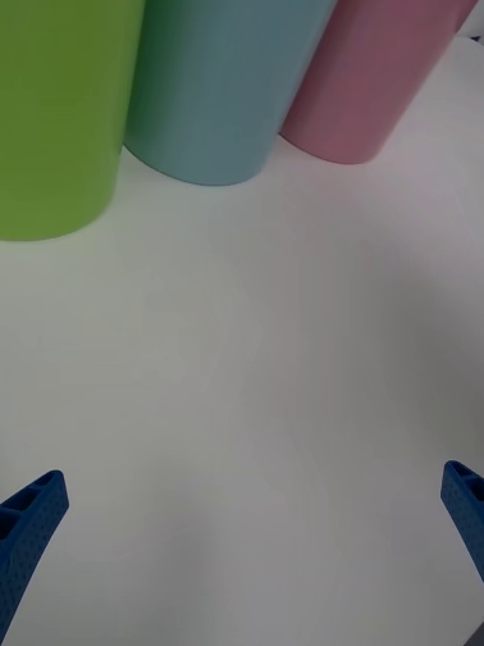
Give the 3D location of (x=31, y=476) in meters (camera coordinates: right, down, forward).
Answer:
(-0.113, 0.082, 0.270)

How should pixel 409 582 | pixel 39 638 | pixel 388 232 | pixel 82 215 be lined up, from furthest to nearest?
pixel 388 232, pixel 82 215, pixel 409 582, pixel 39 638

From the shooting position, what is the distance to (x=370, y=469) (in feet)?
1.092

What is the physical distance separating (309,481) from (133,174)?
0.289m

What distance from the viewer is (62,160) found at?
1.039 ft

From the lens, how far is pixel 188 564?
0.879ft

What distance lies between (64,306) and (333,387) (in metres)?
0.195

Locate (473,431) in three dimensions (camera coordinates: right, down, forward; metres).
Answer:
(0.178, 0.084, 0.379)

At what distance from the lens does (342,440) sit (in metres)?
0.339

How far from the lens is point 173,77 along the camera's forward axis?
373 millimetres

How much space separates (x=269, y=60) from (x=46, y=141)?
0.167 metres

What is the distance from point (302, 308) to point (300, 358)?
0.049 meters

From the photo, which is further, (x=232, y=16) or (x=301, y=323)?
(x=301, y=323)

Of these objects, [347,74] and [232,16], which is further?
[347,74]

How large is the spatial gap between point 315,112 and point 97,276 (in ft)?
0.898

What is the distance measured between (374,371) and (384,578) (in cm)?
14.7

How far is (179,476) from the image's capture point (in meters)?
0.294

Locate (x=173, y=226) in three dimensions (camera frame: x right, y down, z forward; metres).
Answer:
(-0.055, -0.078, 0.413)

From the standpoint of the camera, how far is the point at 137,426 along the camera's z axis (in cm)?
30.5

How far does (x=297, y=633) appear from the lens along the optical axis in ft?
0.869

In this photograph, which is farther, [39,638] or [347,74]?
[347,74]

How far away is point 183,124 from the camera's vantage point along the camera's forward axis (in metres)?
0.401

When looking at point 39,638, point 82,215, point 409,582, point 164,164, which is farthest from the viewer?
point 164,164
